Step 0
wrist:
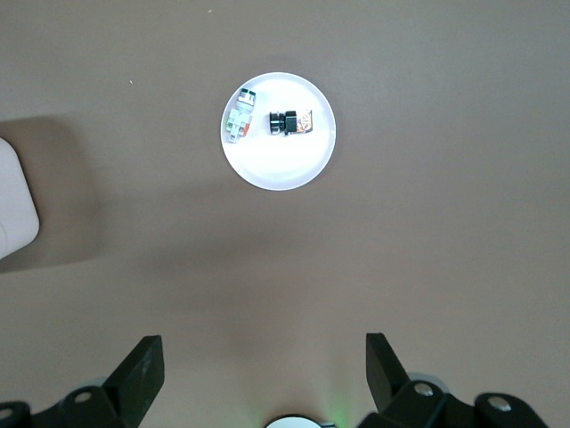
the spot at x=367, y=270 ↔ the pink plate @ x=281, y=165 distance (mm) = 245
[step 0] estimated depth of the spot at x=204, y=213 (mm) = 605
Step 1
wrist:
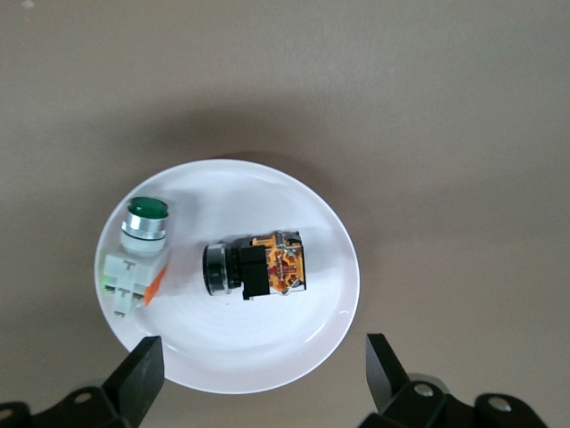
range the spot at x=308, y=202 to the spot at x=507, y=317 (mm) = 195
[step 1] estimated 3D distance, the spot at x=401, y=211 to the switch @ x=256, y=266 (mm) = 112
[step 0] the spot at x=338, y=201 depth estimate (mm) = 597
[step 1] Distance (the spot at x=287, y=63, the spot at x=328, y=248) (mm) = 130
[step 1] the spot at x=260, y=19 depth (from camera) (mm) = 212
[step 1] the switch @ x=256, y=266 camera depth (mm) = 229
